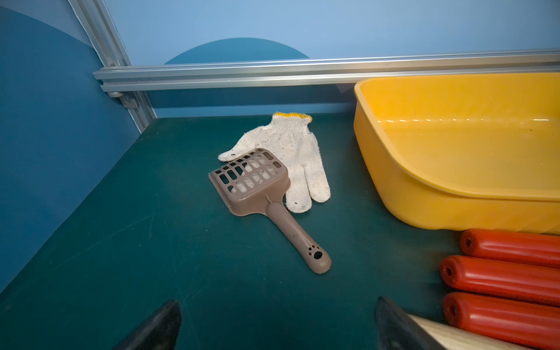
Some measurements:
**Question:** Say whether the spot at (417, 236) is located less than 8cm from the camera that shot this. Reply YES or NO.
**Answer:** NO.

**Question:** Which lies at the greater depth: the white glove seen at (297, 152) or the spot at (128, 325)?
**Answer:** white glove seen at (297, 152)

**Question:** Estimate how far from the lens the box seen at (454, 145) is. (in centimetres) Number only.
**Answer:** 29.1

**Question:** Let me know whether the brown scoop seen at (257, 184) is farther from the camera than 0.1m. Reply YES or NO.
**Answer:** YES.

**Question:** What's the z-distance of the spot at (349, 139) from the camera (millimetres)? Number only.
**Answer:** 313

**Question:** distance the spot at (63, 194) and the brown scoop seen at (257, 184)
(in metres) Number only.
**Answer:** 0.262

